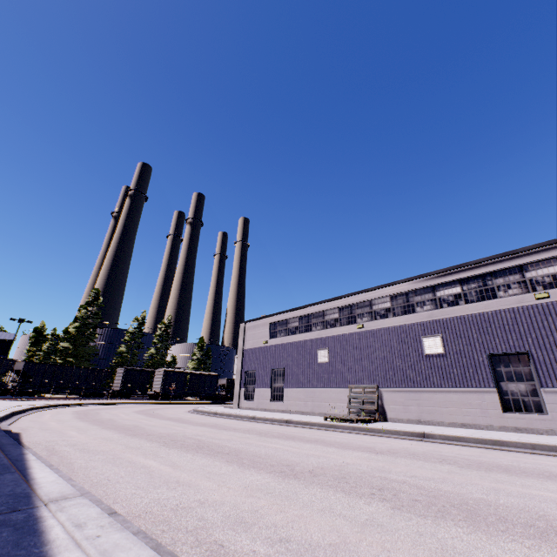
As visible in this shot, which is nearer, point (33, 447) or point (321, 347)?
point (33, 447)

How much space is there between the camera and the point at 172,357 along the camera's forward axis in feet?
198

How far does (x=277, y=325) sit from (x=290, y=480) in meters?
19.7

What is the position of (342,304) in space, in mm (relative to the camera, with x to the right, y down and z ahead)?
(4572, 1835, 19906)

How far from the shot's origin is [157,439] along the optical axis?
8750mm

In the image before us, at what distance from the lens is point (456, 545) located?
2.78m

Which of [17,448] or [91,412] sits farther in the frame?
[91,412]

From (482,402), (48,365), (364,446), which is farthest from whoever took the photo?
(48,365)

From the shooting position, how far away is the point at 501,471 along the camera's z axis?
598 cm

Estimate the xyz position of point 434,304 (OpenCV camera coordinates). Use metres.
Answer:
(8.73, 1.44, 15.57)

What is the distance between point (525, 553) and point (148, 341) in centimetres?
6638

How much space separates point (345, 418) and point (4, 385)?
3989 centimetres

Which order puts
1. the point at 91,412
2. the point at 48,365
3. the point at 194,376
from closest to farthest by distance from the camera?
the point at 91,412 → the point at 48,365 → the point at 194,376

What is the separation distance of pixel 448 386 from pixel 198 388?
45493 mm

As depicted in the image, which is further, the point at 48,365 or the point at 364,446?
the point at 48,365

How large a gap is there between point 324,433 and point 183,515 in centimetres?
953

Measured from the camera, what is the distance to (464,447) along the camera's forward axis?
356 inches

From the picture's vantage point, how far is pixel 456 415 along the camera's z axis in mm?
13258

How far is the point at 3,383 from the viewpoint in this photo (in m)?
32.1

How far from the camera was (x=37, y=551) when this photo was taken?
1932mm

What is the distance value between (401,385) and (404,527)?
13.8m

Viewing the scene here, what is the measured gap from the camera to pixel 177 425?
12961 millimetres

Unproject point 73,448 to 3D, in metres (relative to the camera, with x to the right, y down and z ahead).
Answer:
(-5.05, 4.19, 6.86)
